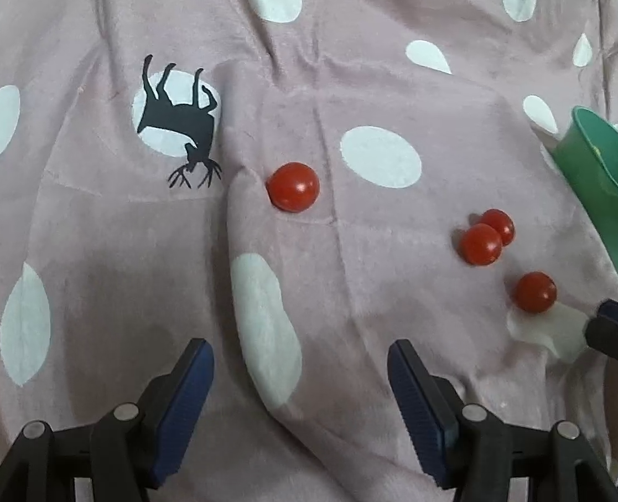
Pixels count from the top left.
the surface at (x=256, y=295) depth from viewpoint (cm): 14.3
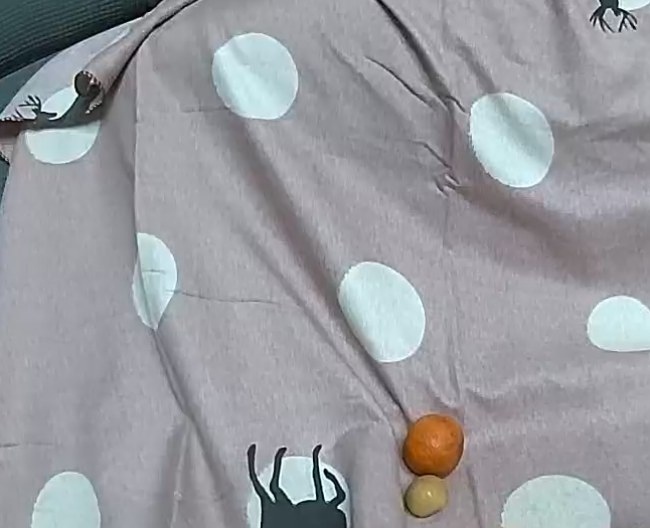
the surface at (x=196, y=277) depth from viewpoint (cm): 41.3
